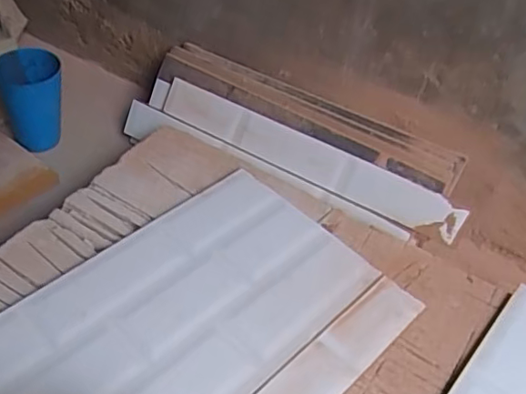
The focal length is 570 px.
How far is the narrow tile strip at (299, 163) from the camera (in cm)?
68.6
